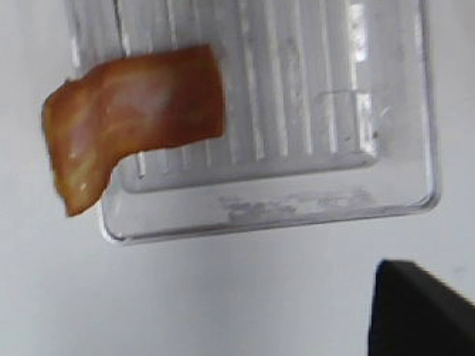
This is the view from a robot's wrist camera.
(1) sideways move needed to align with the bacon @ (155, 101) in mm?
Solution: left 2
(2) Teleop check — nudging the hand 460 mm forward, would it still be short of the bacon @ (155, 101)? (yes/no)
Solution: no
